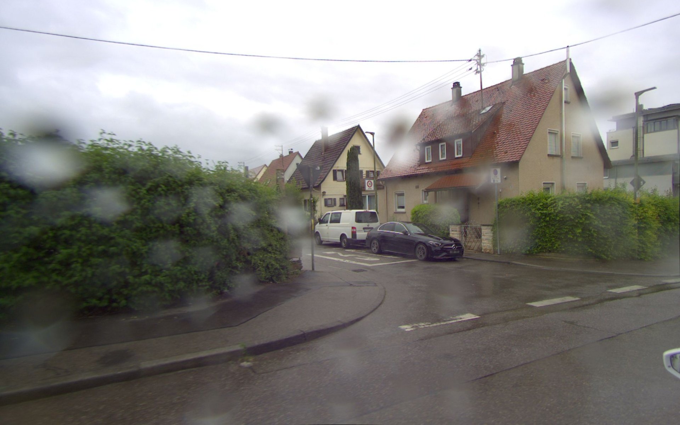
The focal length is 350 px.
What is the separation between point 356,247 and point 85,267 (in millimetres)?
13646

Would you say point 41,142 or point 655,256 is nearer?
point 41,142

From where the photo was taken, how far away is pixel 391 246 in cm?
1448

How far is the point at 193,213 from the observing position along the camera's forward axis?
514cm

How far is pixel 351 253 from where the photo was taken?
49.3ft

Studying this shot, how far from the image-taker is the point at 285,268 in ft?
28.2

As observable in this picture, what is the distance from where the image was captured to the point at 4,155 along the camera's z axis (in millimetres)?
3995

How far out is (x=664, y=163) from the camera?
41.4 metres

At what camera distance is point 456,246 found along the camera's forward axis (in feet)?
43.1

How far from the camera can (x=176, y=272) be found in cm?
510

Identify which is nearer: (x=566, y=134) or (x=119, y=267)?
(x=119, y=267)

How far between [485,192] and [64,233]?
17382mm

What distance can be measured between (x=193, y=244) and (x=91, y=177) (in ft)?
5.03

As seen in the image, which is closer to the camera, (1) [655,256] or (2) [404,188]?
(1) [655,256]

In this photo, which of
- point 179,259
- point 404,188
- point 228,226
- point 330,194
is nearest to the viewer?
point 179,259

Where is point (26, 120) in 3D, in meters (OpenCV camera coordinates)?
(-3.65, -1.05, 4.02)

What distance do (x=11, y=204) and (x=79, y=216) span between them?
0.65m

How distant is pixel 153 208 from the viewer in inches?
185

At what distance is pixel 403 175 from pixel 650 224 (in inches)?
500

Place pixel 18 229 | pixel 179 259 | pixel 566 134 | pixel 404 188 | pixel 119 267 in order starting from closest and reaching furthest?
pixel 18 229, pixel 119 267, pixel 179 259, pixel 566 134, pixel 404 188

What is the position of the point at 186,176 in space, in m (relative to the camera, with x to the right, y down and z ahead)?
(-2.24, -0.53, 5.01)

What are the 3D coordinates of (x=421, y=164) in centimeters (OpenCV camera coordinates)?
(484, -295, 2139)

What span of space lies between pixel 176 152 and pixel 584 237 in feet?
43.3
